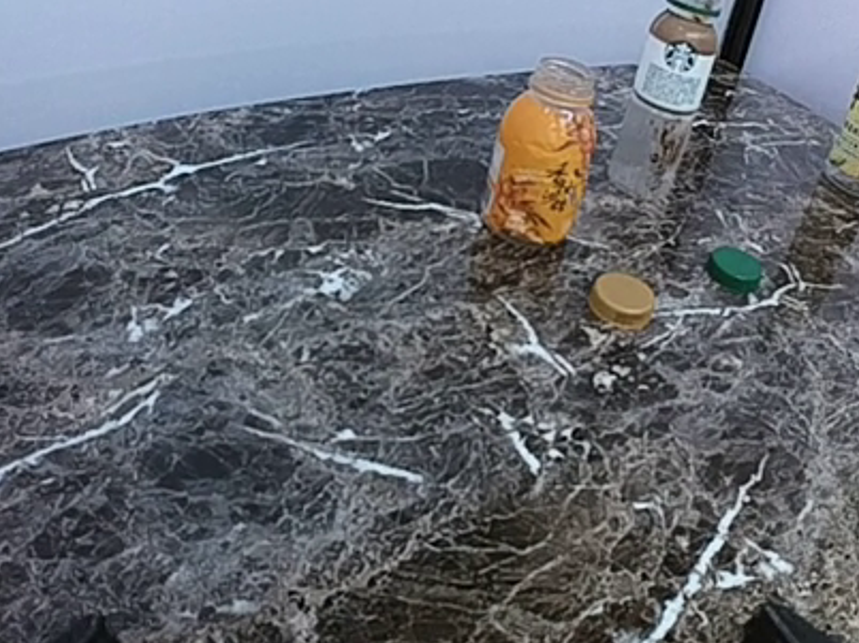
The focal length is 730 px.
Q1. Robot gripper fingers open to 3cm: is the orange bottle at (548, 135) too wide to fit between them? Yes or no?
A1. Yes.

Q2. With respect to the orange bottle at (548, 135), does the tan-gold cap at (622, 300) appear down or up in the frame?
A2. Down.

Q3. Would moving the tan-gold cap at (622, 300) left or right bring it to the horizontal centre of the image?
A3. Left.

